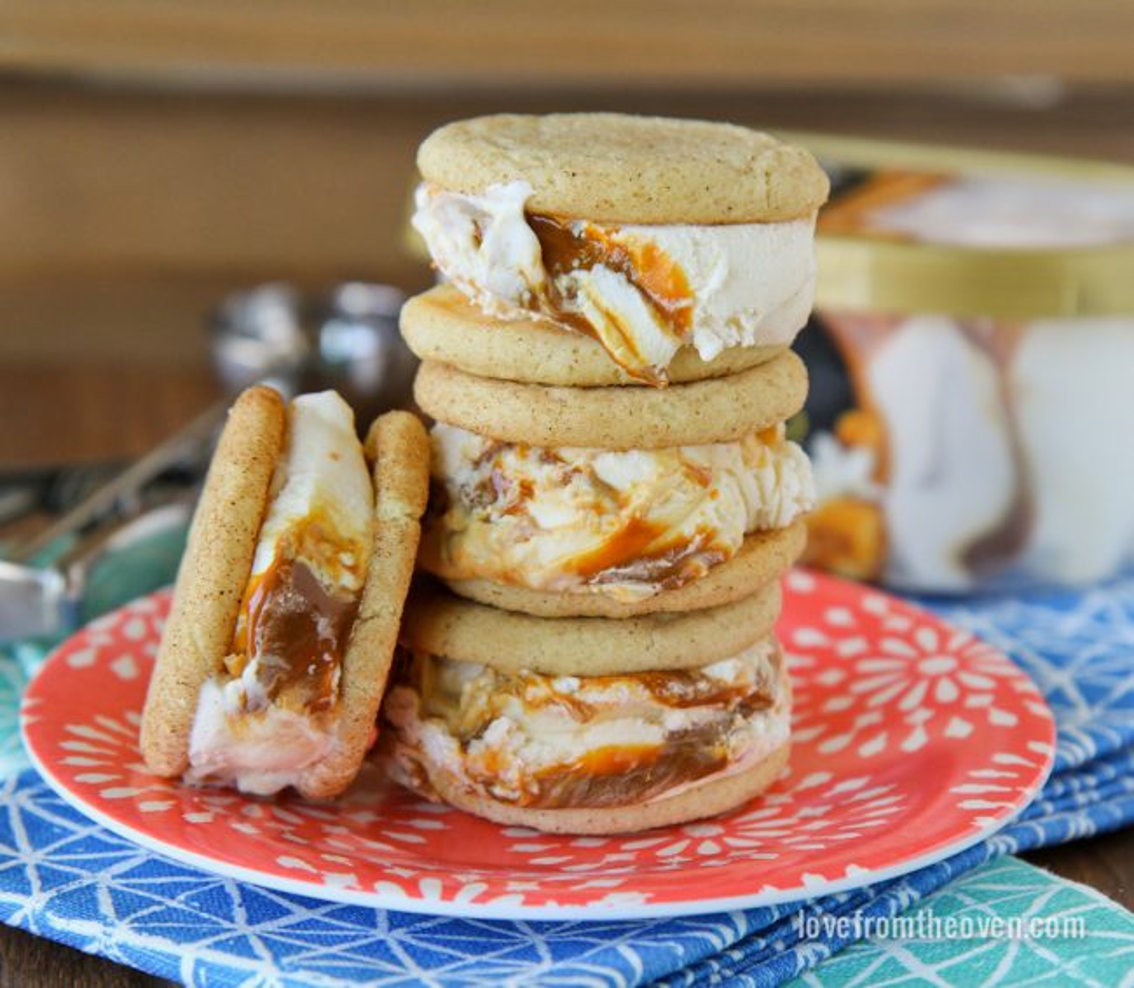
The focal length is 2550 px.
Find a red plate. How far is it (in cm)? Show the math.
Pixel: (819, 830)
Edges: (72, 802), (1049, 767)
Size in pixels = sqrt((1049 - 72)^2 + (802 - 767)^2) = 978 px
Physical size ≈ 18.2 cm
Depth = focal length * physical size / size in pixels = 2550 * 18.2 / 978 = 47.5 cm
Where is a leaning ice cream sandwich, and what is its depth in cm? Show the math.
Pixel: (288, 597)
Edges: (236, 786), (341, 398)
Size in pixels = sqrt((341 - 236)^2 + (786 - 398)^2) = 402 px
Physical size ≈ 7.2 cm
Depth = focal length * physical size / size in pixels = 2550 * 7.2 / 402 = 45.7 cm
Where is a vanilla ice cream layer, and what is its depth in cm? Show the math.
Pixel: (292, 611)
Edges: (246, 789), (341, 398)
Size in pixels = sqrt((341 - 246)^2 + (789 - 398)^2) = 402 px
Physical size ≈ 7.2 cm
Depth = focal length * physical size / size in pixels = 2550 * 7.2 / 402 = 45.7 cm
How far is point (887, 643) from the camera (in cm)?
55.6
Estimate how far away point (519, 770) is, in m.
0.47
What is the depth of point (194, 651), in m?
0.45
